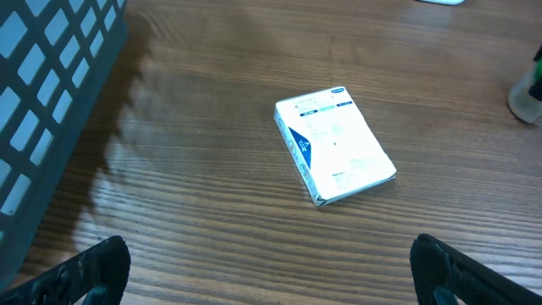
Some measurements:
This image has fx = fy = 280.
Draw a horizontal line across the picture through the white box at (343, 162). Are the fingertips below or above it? below
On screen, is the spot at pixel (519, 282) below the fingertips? yes
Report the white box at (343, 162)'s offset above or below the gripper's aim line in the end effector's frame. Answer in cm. down 4.5 cm
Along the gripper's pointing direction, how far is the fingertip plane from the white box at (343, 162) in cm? 15.0 cm
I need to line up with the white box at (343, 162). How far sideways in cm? right 6.5 cm
